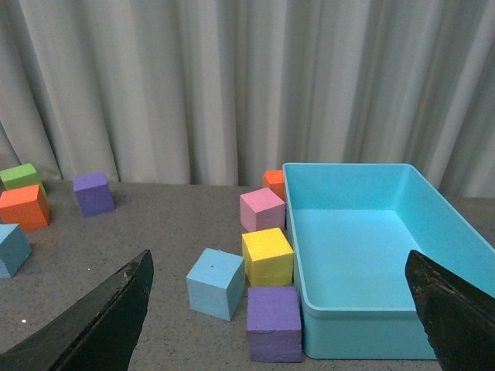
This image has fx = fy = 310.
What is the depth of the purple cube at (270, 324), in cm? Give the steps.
Physical size ~ 5.6 cm
Endpoints: (246, 325), (300, 323)
Size in the image = sqrt((300 - 246)**2 + (325 - 323)**2) = 54 px
Distance = focal length * physical size / size in the image = 310 * 5.6 / 54 = 32.1 cm
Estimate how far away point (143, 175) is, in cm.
71.8
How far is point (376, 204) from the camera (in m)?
0.606
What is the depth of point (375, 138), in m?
0.683
